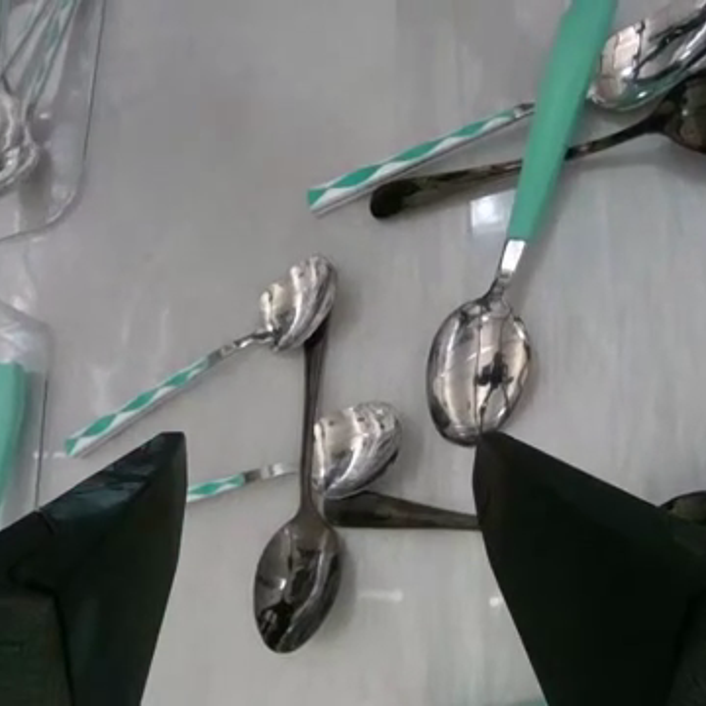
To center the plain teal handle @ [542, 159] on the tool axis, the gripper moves 100 mm to the right and 44 mm up.
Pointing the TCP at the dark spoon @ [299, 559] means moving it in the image down.
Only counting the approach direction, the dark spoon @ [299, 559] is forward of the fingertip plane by 116 mm.
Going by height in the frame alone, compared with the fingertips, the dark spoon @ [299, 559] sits lower.
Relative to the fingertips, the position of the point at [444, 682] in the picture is lower.
